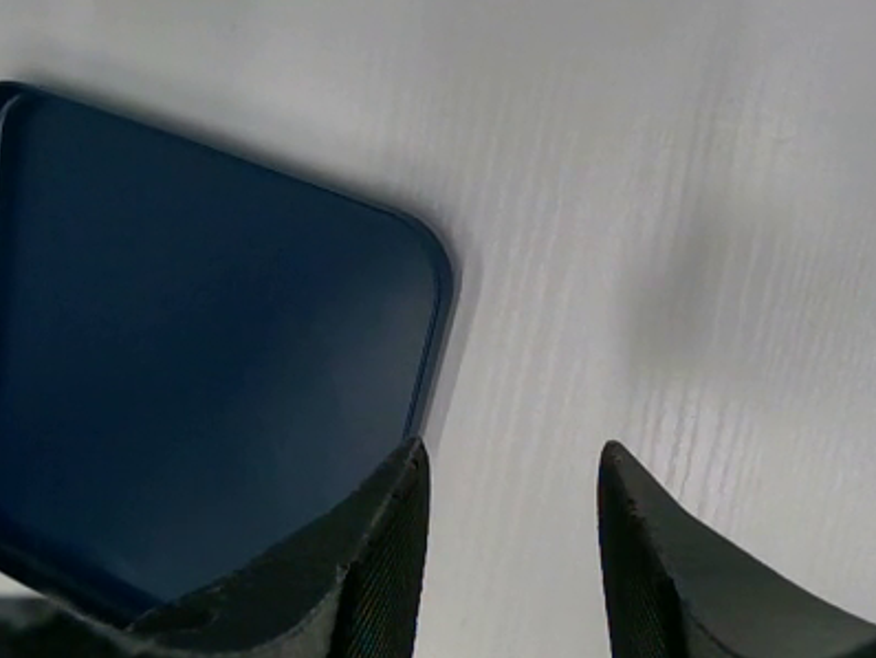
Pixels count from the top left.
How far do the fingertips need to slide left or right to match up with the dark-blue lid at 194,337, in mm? Roughly 109 mm to the left.
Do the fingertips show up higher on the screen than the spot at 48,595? Yes.
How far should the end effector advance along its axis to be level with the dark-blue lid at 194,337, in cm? Estimated 10.8 cm.
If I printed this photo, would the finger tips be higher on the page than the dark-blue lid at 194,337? No.
